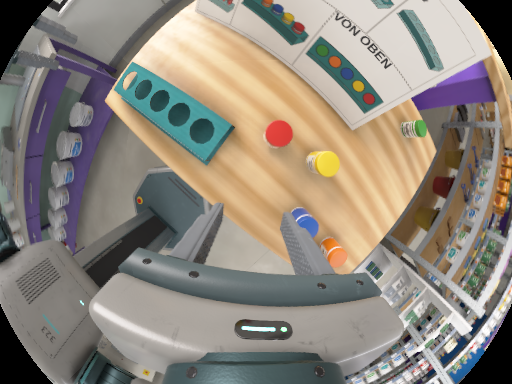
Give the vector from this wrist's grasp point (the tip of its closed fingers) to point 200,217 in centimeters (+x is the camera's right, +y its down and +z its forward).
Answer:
(-4.7, -0.7, -5.8)

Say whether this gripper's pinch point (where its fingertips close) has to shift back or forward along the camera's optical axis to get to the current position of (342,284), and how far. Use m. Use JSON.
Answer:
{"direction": "back", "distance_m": 0.139}

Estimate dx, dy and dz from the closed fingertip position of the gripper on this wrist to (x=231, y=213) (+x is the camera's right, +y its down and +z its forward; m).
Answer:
(-0.040, 0.008, 0.091)

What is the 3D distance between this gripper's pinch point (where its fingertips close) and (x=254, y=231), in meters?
0.108

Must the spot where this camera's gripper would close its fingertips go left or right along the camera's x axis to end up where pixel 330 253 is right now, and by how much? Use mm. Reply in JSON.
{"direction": "right", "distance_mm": 136}

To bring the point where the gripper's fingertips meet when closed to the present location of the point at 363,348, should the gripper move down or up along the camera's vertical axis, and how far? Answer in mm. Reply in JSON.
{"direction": "down", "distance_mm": 24}

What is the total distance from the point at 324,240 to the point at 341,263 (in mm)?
59

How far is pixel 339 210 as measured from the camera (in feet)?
0.980

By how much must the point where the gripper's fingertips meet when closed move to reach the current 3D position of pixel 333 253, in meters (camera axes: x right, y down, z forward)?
(0.139, 0.076, 0.052)

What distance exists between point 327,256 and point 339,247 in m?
0.027

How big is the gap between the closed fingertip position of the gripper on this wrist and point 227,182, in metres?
0.101

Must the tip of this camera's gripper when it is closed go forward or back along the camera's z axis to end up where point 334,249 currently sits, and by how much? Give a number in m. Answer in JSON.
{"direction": "forward", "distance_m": 0.058}

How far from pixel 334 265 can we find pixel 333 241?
0.157 feet

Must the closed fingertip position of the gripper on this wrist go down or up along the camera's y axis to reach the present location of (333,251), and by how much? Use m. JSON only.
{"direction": "down", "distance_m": 0.074}

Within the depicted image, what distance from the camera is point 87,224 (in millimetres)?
1218

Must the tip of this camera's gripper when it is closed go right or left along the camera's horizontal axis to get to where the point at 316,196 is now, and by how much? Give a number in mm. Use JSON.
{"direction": "right", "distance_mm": 114}

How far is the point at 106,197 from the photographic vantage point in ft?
3.780

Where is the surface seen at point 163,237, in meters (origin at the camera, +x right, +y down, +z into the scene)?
(-0.517, 0.254, 0.820)

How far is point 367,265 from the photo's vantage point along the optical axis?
122.6 cm

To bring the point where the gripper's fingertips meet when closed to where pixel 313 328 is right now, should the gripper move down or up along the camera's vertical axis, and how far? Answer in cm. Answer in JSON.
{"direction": "down", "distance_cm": 1.7}
